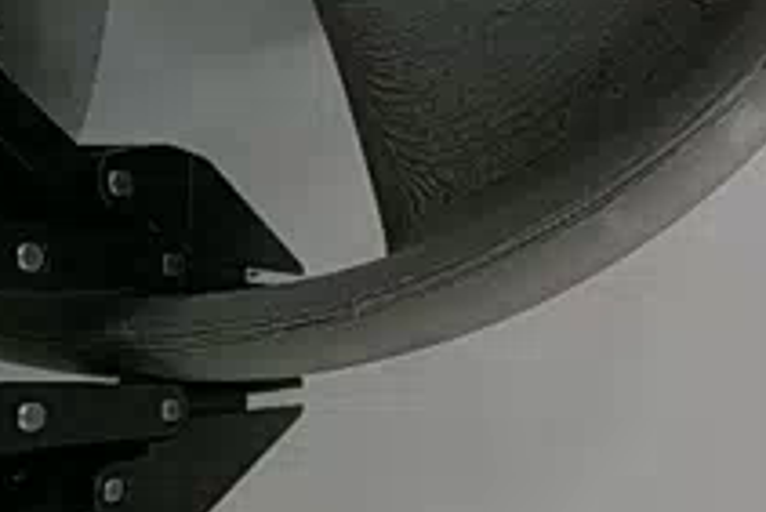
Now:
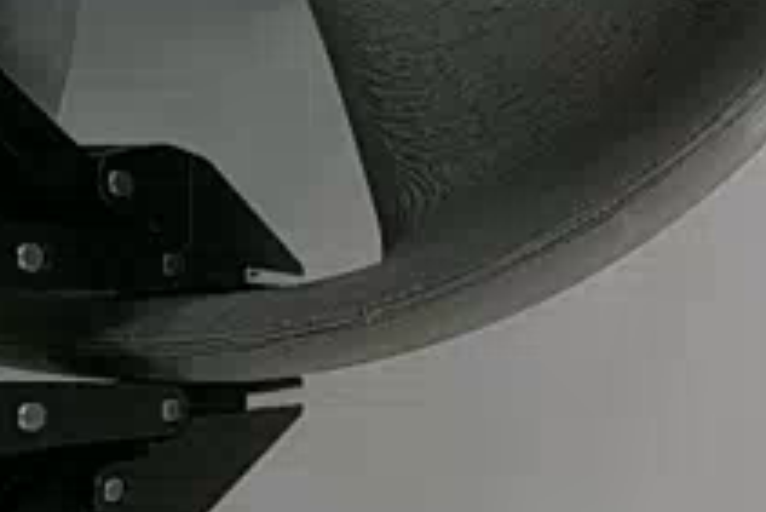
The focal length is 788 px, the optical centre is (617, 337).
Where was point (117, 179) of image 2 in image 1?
on the gripper
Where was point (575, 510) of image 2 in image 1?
[535, 490]
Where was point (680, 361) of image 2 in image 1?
[630, 367]
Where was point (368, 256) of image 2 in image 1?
[370, 257]
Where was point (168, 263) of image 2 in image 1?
on the gripper
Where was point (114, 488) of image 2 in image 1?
on the gripper
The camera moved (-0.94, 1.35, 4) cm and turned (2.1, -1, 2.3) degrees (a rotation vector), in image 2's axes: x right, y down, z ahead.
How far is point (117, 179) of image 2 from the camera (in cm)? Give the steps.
Match in image 1: it moves with the camera, so can't triangulate
Depth by eye ≈ 11.7 cm
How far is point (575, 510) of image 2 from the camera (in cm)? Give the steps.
Match in image 1: (535, 490)
Lens distortion: small
Without the rotation = (535, 490) rotated by (-2.1, 1, -2.3) degrees = (555, 523)
Disparity in x = 555 − 575 = -20 px
Pixels from centre = 555 − 617 = -62 px
Depth = (focal length × move right − pixels from centre × move ahead) / disparity = (788 × (-0.94) − (-62) × 4) / (-20) = (-740.72 − (-248)) / (-20) = -492.72 / (-20) = 24.6 cm
